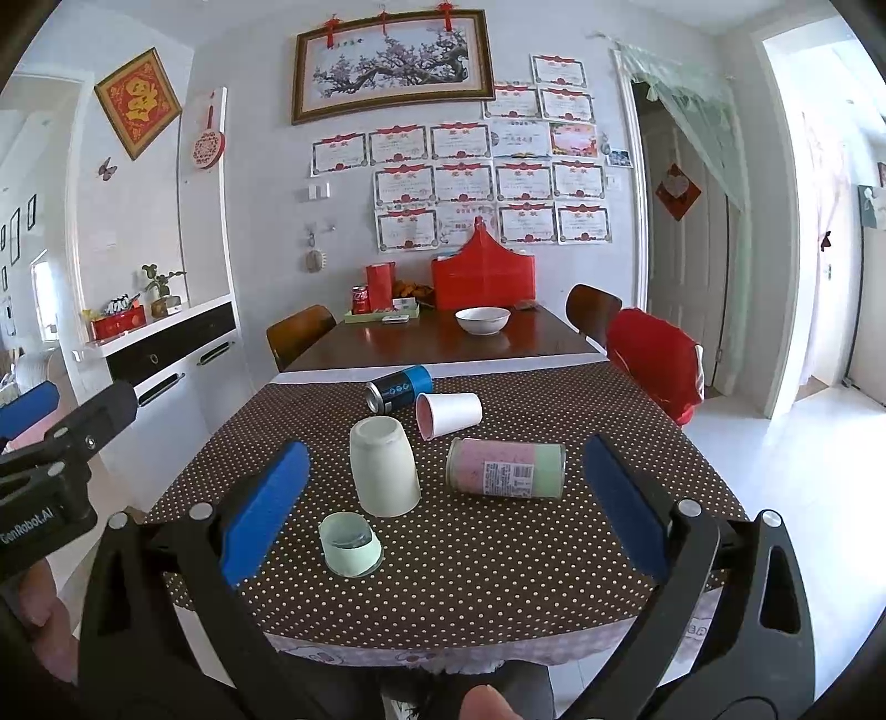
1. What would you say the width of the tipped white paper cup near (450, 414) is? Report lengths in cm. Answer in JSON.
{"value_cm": 6.3}
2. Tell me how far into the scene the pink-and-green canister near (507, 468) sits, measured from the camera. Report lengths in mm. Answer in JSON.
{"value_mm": 359}
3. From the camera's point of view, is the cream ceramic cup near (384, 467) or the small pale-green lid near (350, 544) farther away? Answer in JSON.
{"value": "cream ceramic cup"}
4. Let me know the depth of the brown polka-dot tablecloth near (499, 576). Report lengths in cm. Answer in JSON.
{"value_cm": 27.5}
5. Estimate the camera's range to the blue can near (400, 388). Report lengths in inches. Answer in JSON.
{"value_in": 23.7}
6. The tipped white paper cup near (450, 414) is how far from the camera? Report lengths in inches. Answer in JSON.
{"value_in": 20.0}
